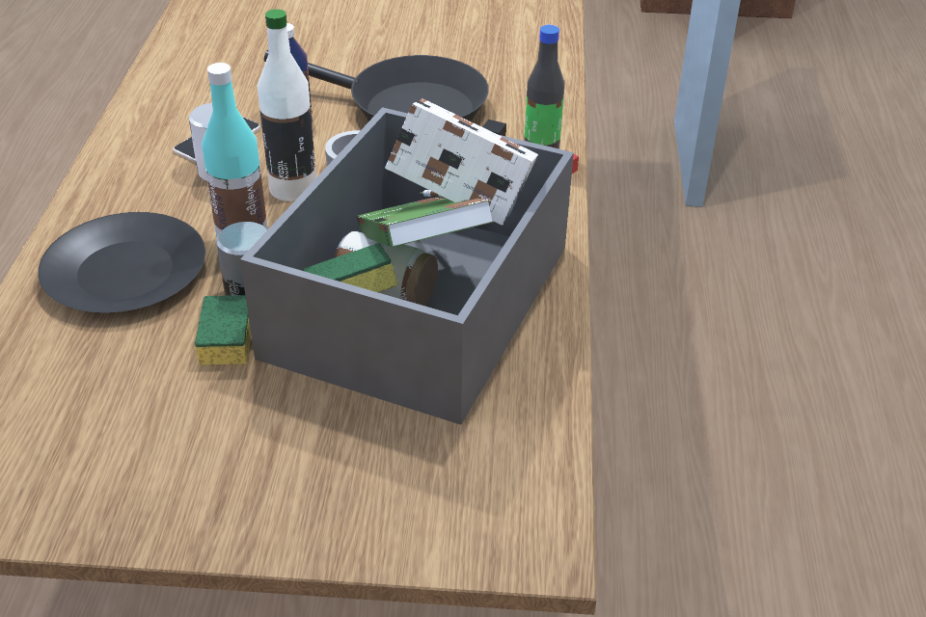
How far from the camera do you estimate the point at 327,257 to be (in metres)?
1.628

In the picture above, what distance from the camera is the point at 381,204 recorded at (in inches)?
69.42

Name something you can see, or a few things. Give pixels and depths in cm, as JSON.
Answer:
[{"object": "bottle", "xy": [545, 93], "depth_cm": 179.9}]

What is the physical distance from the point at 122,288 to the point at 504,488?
64.7 centimetres

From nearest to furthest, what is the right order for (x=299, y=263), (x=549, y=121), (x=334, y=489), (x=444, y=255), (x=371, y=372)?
(x=334, y=489), (x=371, y=372), (x=299, y=263), (x=444, y=255), (x=549, y=121)

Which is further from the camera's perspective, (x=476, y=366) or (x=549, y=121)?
(x=549, y=121)

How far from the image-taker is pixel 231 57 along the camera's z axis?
7.071 feet

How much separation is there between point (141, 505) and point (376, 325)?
347 millimetres

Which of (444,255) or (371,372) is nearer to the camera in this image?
(371,372)

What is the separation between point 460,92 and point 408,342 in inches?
31.68

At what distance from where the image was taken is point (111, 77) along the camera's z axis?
365.9 cm

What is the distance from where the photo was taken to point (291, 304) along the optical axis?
142.6 centimetres

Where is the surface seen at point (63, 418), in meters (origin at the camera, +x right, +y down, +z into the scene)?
(-0.504, 0.139, 1.437)

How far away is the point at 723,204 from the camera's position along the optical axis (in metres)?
3.165

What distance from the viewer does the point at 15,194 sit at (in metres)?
3.161

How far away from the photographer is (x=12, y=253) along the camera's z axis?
2.961m

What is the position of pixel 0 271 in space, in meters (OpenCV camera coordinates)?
(-1.178, -0.095, 2.903)

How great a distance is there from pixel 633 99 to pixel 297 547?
8.487ft
